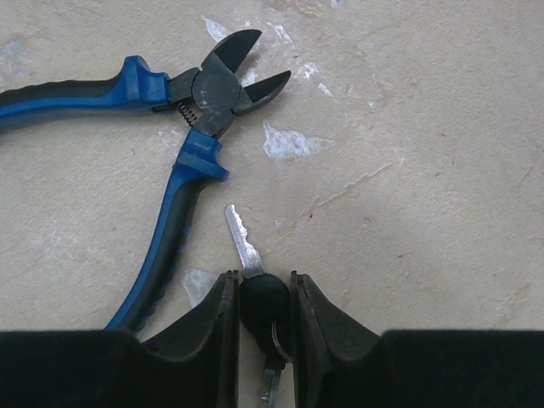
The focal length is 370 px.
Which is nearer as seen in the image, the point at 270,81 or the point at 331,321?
the point at 331,321

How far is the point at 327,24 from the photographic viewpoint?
0.16m

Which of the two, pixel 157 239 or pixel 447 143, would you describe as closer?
pixel 157 239

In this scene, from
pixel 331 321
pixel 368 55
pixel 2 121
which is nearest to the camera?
pixel 331 321

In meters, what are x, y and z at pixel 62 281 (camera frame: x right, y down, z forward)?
(-0.087, 0.032, 0.151)

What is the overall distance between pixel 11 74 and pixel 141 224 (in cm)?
8.0

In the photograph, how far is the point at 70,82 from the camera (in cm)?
13.3

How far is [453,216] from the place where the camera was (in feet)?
0.52

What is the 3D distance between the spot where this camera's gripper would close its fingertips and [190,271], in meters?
0.03

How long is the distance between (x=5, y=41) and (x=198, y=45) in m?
0.08

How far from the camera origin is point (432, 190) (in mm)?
159

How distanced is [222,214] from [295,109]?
5.4cm

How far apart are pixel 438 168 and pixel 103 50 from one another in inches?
5.87

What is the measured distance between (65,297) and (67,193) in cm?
4.3

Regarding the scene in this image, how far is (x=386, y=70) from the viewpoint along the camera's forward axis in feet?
0.52

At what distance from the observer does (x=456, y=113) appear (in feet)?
0.52

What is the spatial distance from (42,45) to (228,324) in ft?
0.45

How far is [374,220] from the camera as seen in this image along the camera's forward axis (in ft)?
0.52

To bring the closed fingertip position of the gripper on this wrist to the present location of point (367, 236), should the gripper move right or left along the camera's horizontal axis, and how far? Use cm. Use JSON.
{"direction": "right", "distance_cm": 4.2}

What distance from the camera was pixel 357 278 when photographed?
6.21 inches

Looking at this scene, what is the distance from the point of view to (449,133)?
0.16m

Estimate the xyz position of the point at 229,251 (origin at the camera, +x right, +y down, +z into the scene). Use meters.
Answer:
(-0.018, 0.020, 0.155)

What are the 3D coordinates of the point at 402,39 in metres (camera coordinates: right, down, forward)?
(0.056, -0.070, 0.158)

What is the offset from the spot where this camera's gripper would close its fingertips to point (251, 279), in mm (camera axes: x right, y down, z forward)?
(-7, 2, 1)

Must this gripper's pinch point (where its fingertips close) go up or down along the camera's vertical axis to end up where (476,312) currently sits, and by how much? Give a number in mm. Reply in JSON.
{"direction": "down", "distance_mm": 20}

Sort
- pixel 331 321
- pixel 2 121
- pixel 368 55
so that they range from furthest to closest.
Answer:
pixel 368 55
pixel 2 121
pixel 331 321
